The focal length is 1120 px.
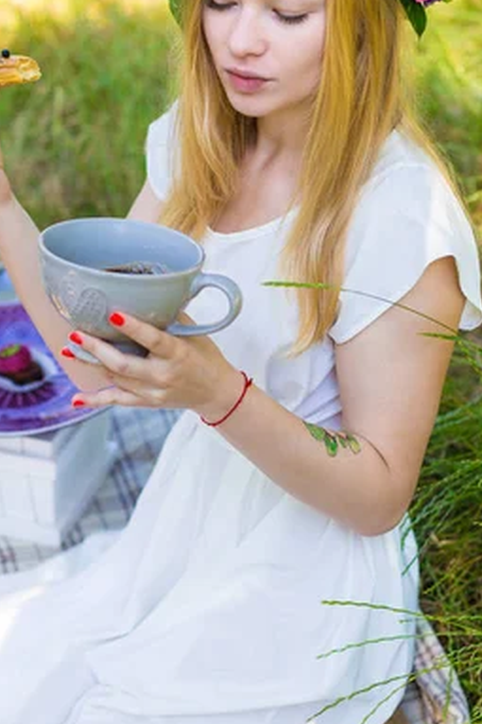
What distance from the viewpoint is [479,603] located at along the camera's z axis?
2115mm

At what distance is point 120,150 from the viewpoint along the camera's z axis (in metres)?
3.71

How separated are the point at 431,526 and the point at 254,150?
87 centimetres

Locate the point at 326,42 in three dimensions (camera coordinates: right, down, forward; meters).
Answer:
(0.12, -0.46, 1.60)

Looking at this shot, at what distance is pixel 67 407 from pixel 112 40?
2.11 meters

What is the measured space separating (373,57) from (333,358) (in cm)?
46

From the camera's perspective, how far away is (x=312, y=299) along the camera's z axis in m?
1.70

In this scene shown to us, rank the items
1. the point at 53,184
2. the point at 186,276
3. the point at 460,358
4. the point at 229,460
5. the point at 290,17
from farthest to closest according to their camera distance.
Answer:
the point at 53,184 → the point at 460,358 → the point at 229,460 → the point at 290,17 → the point at 186,276

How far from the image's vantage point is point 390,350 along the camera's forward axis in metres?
1.64

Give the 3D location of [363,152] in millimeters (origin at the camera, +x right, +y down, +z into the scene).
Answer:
(187, -319, 1703)

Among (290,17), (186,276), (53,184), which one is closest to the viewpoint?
(186,276)

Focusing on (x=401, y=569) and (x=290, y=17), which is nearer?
(x=290, y=17)

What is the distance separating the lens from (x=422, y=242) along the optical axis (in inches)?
64.6

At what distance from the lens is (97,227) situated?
1.43m

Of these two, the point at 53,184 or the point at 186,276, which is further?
the point at 53,184

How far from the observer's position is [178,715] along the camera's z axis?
1.76 m

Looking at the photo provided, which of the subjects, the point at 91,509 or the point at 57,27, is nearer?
the point at 91,509

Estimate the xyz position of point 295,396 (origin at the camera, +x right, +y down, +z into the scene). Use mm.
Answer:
(87, 54, 1792)

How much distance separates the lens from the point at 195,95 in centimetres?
183

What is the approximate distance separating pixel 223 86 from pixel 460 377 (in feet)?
3.85

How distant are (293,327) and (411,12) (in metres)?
0.51

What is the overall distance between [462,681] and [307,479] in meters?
0.62

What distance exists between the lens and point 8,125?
12.8 ft
